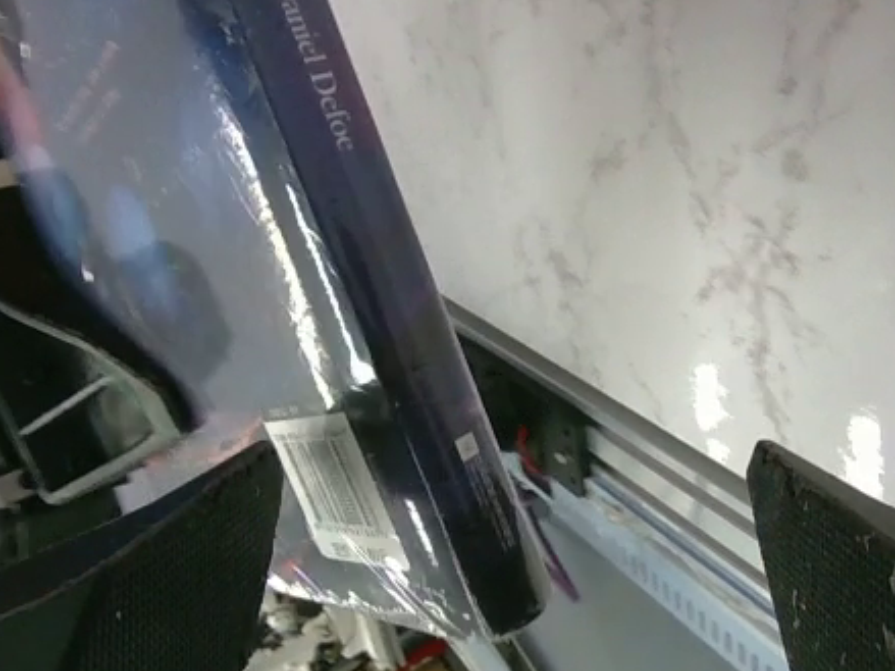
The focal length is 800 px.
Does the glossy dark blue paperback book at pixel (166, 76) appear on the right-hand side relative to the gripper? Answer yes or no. no
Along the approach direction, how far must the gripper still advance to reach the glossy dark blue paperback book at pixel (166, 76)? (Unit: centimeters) ~4.7 centimeters
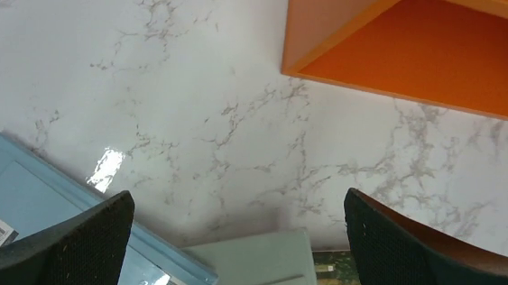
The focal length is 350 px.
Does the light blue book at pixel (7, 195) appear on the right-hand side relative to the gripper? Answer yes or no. no
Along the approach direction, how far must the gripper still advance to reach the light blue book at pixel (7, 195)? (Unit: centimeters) ~7.1 centimeters
